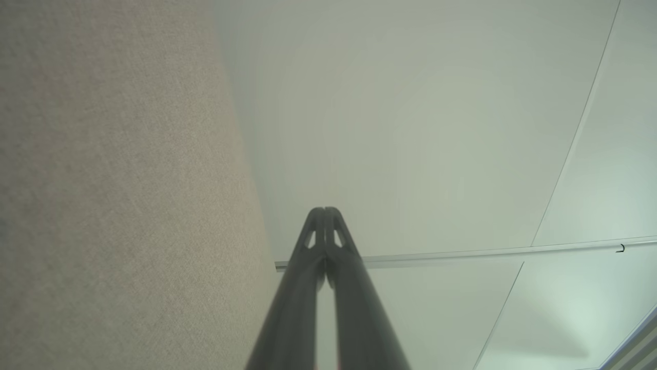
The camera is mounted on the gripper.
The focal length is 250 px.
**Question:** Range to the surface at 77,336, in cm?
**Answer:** approximately 12.7 cm

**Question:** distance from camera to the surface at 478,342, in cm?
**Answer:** approximately 123.7 cm

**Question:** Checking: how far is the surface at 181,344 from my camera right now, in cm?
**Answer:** approximately 21.0 cm

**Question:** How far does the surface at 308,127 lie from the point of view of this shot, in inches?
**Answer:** approximately 29.8 in

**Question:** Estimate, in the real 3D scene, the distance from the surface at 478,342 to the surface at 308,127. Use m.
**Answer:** approximately 1.339 m

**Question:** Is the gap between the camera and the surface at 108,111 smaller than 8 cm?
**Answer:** no

